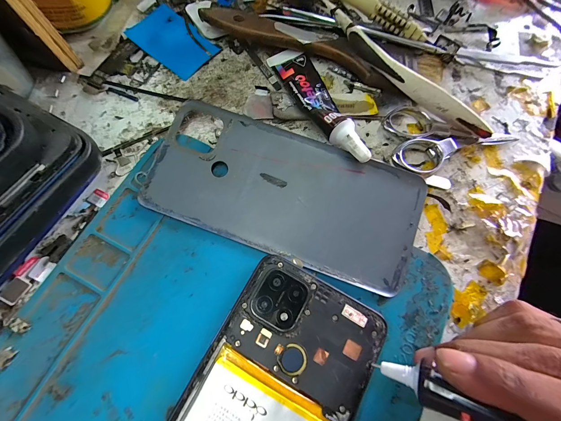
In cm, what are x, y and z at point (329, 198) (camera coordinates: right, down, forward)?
(2.9, -0.7, 14.8)

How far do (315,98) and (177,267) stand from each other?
13.4 centimetres

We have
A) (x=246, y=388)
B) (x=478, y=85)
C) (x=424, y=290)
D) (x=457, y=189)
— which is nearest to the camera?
(x=246, y=388)

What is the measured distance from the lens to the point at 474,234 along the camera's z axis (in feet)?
0.490

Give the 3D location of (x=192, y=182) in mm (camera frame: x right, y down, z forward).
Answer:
(-53, -17, 149)

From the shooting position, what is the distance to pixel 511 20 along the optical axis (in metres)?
0.209

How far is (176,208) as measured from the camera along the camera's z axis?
5.74 inches

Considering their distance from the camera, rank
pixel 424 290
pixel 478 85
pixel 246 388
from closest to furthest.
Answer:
pixel 246 388 < pixel 424 290 < pixel 478 85

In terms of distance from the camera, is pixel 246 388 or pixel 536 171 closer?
pixel 246 388

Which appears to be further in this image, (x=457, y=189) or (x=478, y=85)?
(x=478, y=85)

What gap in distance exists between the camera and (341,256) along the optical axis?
142 mm

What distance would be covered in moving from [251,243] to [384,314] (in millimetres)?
82

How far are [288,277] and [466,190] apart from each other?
0.420 feet

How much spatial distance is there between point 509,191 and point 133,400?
0.803 feet

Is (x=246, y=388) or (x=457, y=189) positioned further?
(x=457, y=189)

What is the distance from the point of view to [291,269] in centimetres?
13.2

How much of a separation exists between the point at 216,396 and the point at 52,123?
0.479 feet

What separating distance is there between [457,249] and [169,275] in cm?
16.6

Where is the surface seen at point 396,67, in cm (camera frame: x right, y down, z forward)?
(7.4, -9.2, 16.0)

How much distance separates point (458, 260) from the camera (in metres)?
0.145

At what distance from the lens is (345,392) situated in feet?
0.381

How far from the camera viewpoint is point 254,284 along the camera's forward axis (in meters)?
0.130

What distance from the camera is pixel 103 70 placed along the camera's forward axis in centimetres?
17.3
